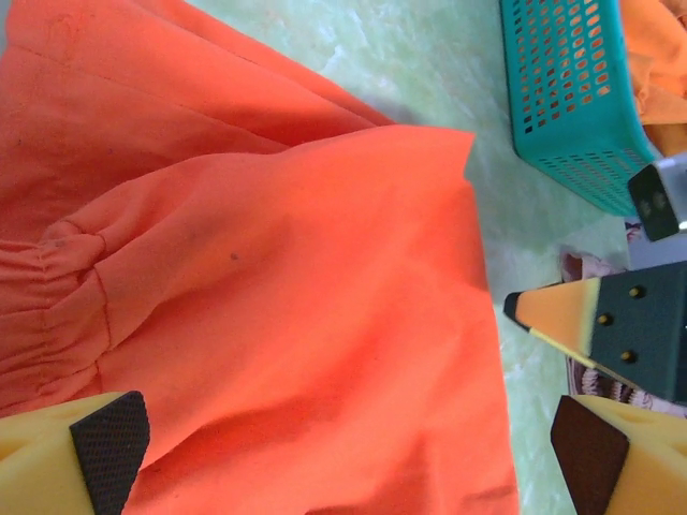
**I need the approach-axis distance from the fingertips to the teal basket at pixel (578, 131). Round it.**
~28 centimetres

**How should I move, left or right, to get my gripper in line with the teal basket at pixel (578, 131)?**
right

